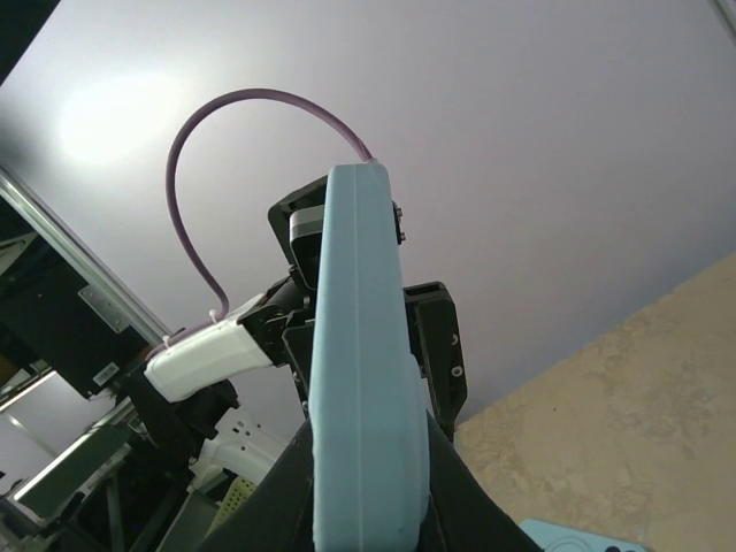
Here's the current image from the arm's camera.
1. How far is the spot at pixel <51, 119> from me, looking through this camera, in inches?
Around 29.1 in.
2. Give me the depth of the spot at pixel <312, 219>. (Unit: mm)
Looks like 242 mm.
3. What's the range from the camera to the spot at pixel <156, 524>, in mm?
Roughly 3064 mm.
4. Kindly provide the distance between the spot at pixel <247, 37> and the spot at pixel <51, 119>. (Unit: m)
It comes to 0.366 m.
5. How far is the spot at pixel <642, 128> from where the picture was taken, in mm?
I'd estimate 669 mm.
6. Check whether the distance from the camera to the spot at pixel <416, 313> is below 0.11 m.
No
